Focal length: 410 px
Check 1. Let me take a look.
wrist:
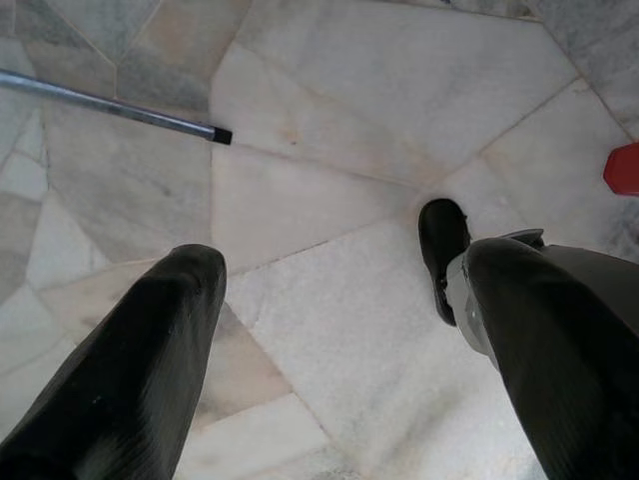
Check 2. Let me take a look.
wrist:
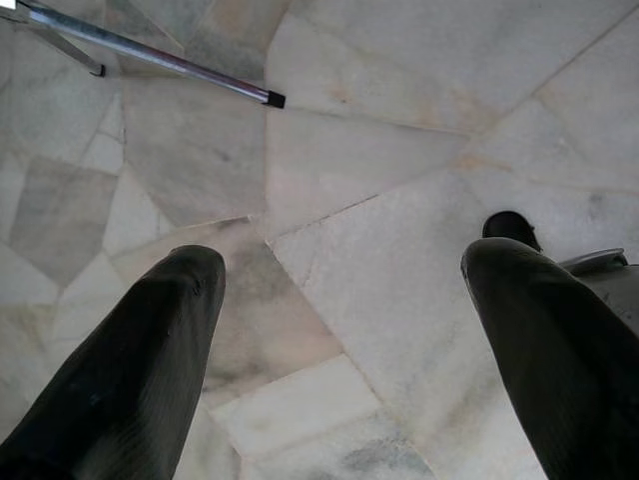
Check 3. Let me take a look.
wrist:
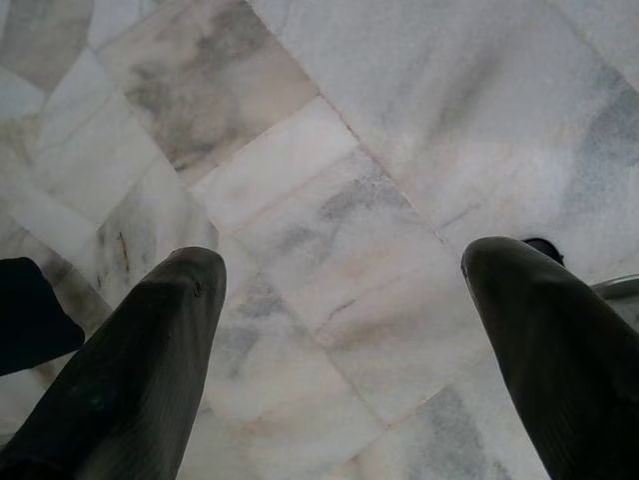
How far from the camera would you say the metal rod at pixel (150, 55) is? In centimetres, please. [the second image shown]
54.2
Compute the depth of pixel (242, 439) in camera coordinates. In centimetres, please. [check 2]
75.8
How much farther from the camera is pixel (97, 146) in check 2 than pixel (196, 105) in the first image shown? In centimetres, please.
17.8
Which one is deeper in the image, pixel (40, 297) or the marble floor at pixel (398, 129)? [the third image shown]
pixel (40, 297)
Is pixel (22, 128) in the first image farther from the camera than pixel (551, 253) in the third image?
yep
